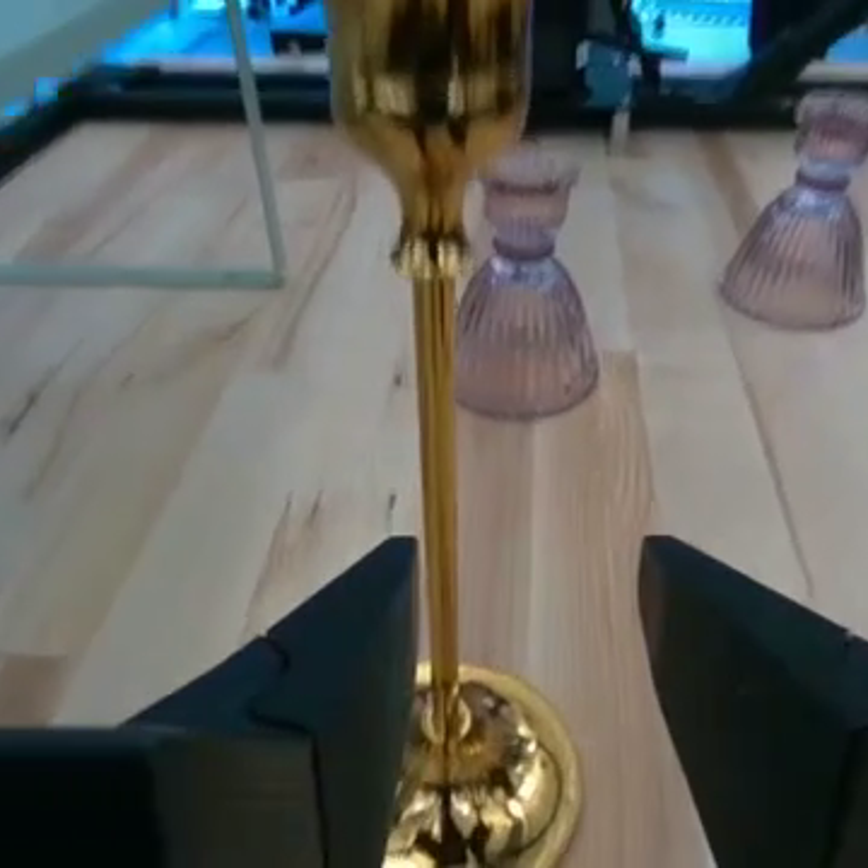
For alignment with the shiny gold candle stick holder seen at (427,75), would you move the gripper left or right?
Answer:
left
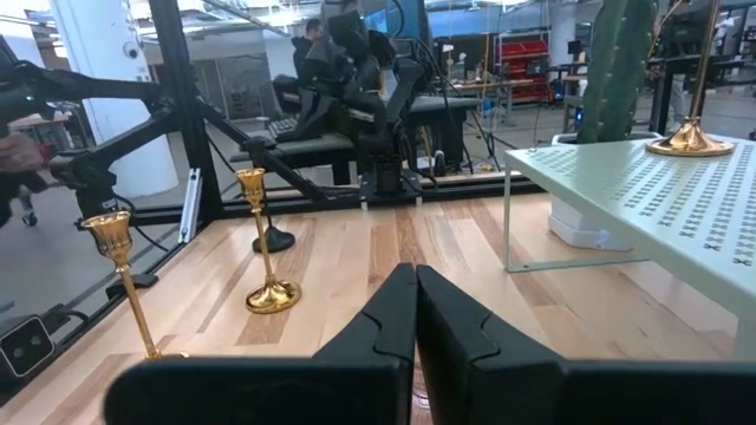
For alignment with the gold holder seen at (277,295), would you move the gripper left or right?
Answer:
left
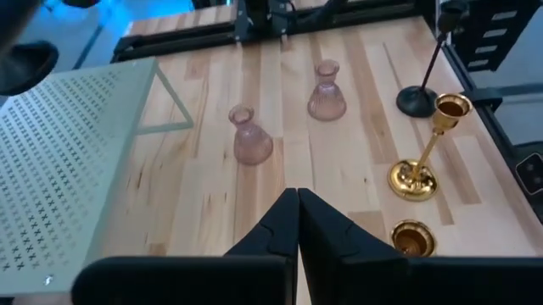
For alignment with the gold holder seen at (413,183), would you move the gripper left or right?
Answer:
right
